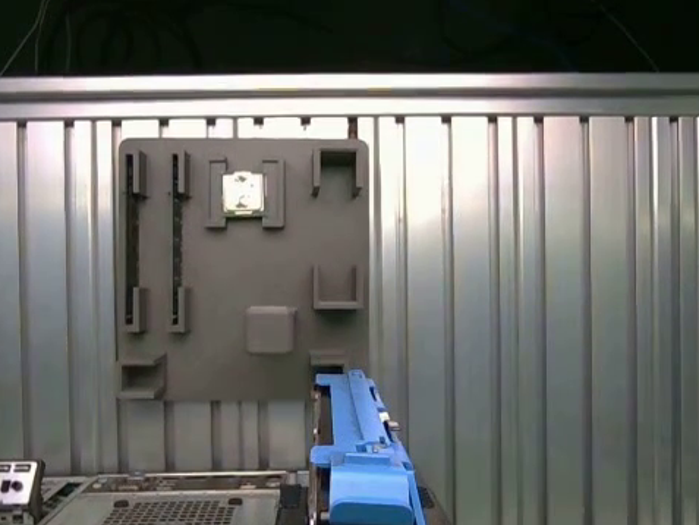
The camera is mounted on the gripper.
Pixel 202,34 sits 1.318 m from the camera.
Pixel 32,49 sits 1.293 m from the camera.
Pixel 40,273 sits 0.473 m from the camera.
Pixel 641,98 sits 0.515 m from the camera.
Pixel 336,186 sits 0.487 m from the camera.
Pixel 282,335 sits 0.341 m from the camera.
